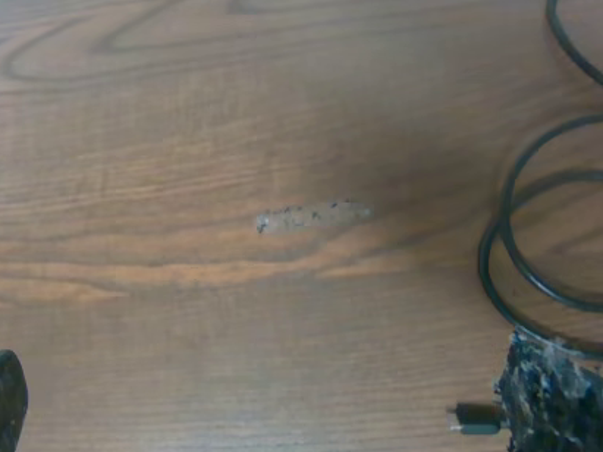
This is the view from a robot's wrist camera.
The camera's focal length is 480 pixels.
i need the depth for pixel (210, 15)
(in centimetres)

About 43.3 cm from the camera.

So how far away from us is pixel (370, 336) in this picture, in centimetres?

31.0 cm, roughly.

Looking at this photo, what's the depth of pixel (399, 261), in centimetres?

Looks like 32.5 cm.

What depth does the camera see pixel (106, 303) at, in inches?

13.6 in from the camera.

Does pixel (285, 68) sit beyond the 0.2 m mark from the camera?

yes

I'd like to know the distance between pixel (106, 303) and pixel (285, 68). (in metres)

Straight line: 0.237 m.

